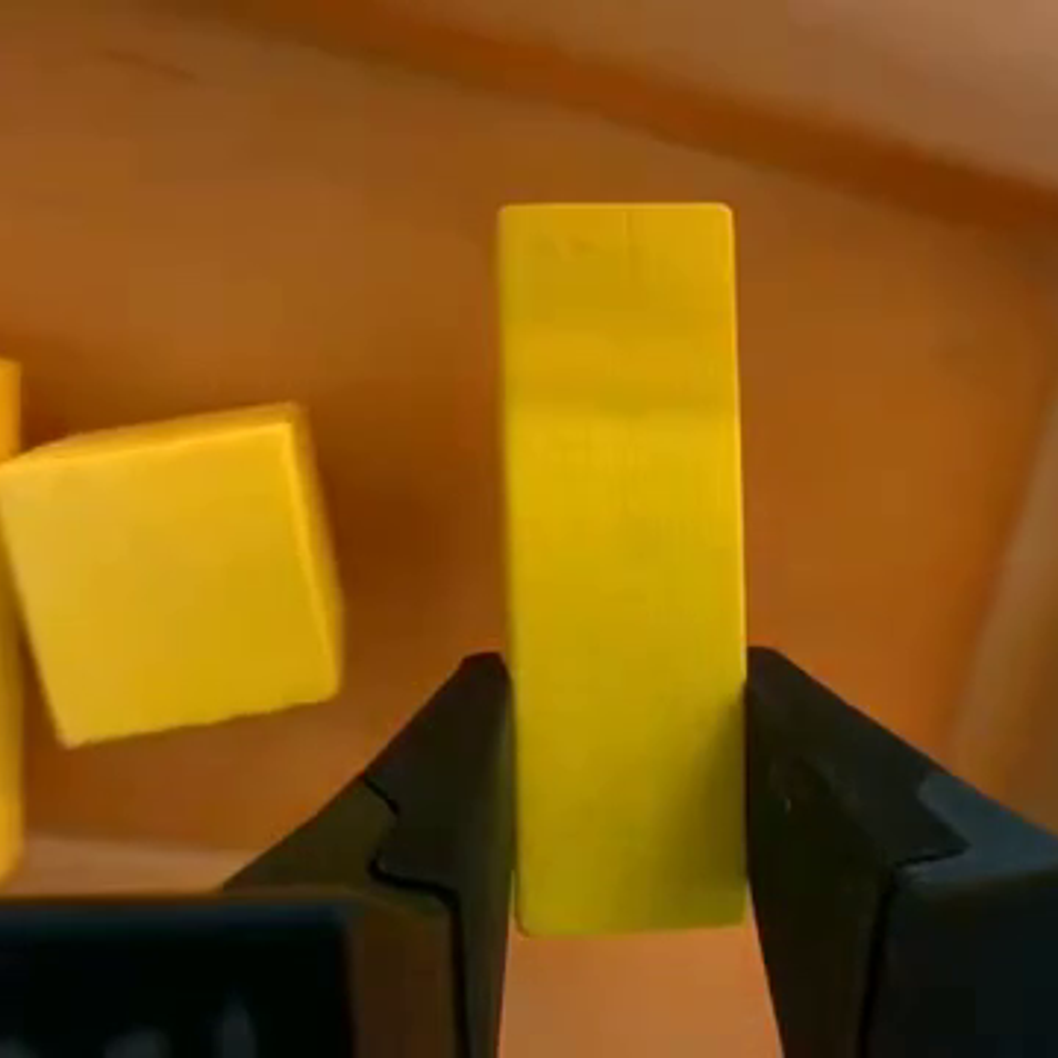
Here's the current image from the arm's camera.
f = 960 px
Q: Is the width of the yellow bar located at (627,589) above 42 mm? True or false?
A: False.
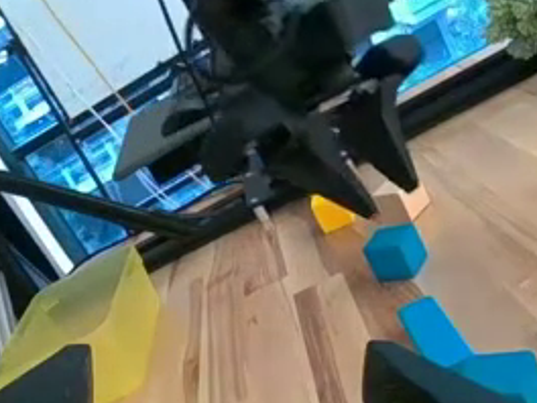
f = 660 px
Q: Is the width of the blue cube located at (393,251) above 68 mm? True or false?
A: False.
